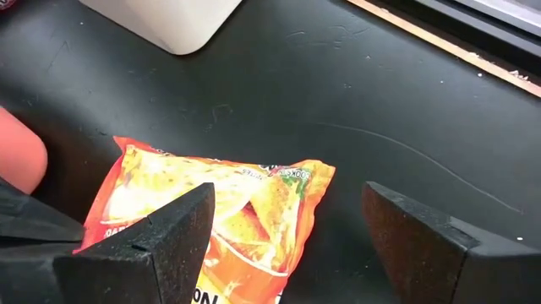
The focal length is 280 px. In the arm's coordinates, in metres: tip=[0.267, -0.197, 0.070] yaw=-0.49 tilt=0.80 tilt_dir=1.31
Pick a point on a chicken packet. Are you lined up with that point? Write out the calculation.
Chicken packet: at (267, 195)
Spot straight below the gripper: (304, 215)
Gap right in the image ≈ -0.018 m
Gap up in the image ≈ 0.010 m
Image right, in the arm's axes = (cos(yaw), sin(yaw)) = (cos(-0.49), sin(-0.49)) = (0.882, -0.471)
Image up, in the arm's axes = (-sin(yaw), cos(yaw)) = (0.471, 0.882)
Move = gap right * image right + gap up * image up = -0.018 * (0.882, -0.471) + 0.010 * (0.471, 0.882) = (-0.011, 0.017) m
Target = tip + move = (0.267, -0.197) + (-0.011, 0.017) = (0.256, -0.180) m
Length of the move = sqrt((-0.011)^2 + 0.017^2) = 0.02025 m
Lined up (within 0.02 m)? 0.02025 >= 0.02, so no
